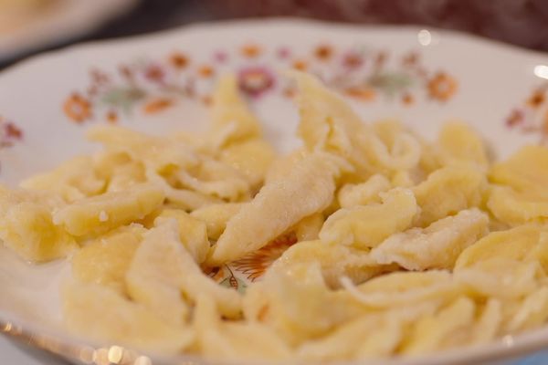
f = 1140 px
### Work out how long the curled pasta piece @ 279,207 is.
about 5 cm

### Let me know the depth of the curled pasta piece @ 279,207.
about 33 cm

